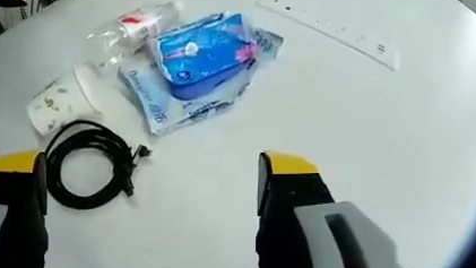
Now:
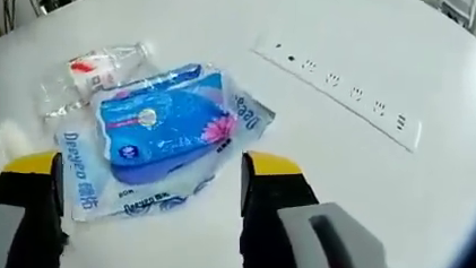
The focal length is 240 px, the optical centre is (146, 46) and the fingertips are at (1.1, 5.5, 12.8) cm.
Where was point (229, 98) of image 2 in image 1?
[249, 31]
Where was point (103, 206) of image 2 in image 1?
[171, 117]
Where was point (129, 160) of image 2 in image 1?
[185, 79]
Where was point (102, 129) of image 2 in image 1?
[158, 62]
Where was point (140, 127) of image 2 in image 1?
[187, 57]
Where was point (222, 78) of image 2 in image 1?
[242, 17]
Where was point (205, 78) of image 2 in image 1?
[229, 18]
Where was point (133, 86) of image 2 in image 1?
[173, 31]
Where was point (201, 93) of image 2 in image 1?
[228, 29]
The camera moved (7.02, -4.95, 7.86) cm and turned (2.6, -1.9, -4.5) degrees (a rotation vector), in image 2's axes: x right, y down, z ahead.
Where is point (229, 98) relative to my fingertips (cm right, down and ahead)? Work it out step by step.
Match in image 1: (249, 31)
Lens distortion: too large to triangulate
Depth ~ 23.3 cm
Right of the camera ~ 8.6 cm
Down from the camera ~ 5.4 cm
From the fingertips = (right, down, depth) - fingertips = (8.6, 5.4, 23.3) - (1.1, 5.5, 12.8) = (7.5, -0.1, 10.5) cm
If I closed now, would that point be between the fingertips? no
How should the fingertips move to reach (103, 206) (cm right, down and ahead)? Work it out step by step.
Match in image 1: (171, 117)
Lens distortion: too large to triangulate
Depth ~ 18.0 cm
Right of the camera ~ -3.9 cm
Down from the camera ~ 14.6 cm
From the fingertips = (right, down, depth) - fingertips = (-3.9, 14.6, 18.0) - (1.1, 5.5, 12.8) = (-5.0, 9.1, 5.2) cm
If I closed now, would that point be between the fingertips? no
